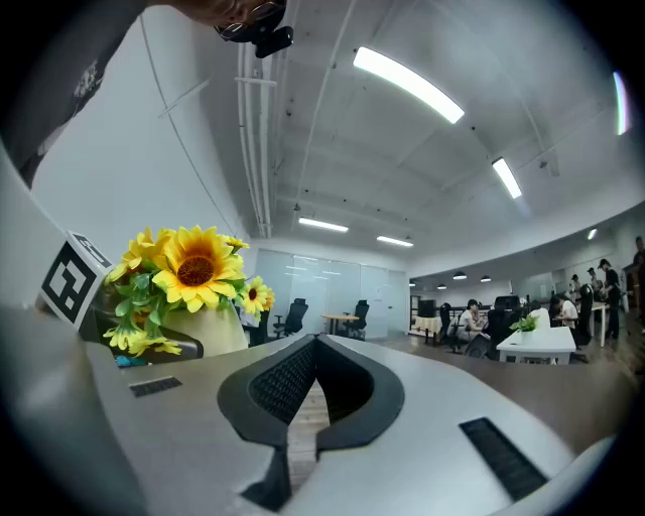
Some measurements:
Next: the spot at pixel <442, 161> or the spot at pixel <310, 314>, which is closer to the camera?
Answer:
the spot at pixel <442, 161>
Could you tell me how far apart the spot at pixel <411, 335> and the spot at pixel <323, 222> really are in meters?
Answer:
4.98 meters
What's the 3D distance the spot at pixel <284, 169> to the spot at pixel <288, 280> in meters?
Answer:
2.86 meters
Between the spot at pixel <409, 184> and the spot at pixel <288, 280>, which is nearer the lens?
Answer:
the spot at pixel <409, 184>
